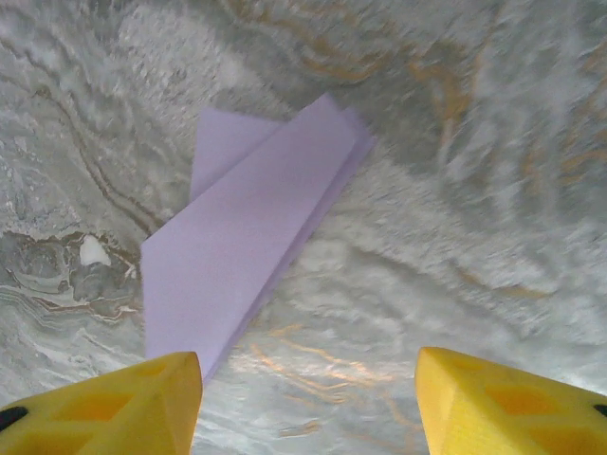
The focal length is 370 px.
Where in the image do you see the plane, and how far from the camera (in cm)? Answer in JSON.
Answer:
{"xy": [242, 227], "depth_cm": 17.8}

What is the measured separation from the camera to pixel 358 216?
0.16 metres

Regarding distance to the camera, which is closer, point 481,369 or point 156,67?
point 481,369

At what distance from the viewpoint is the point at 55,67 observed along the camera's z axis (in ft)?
0.64

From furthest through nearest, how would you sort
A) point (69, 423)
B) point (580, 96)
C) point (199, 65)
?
point (199, 65) → point (580, 96) → point (69, 423)

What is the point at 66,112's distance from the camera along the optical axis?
197 mm

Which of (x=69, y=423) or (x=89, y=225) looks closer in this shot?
(x=69, y=423)

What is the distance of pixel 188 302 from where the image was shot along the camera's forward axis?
0.19 meters

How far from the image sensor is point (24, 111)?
0.21 meters

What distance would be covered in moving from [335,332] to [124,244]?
122 mm

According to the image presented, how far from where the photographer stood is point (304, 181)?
0.17m

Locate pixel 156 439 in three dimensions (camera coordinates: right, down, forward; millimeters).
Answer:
(-28, 40, 69)

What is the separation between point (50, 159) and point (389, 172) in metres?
0.19

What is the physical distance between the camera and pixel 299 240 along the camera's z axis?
170mm

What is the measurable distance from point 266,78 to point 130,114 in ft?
0.25

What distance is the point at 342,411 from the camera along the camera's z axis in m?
0.18

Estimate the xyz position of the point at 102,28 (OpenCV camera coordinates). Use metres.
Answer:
(-0.101, -0.099, 0.183)
